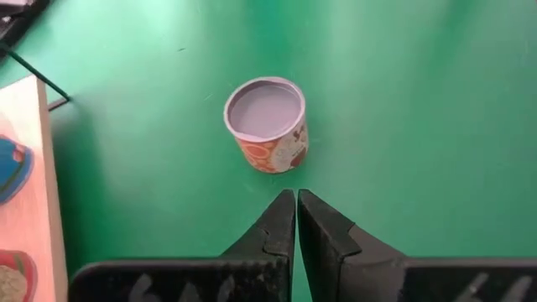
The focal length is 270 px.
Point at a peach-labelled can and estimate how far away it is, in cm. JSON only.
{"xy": [265, 104], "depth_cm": 22.0}
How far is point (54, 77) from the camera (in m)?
0.38
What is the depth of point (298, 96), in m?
0.21
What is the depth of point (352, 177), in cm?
23.2
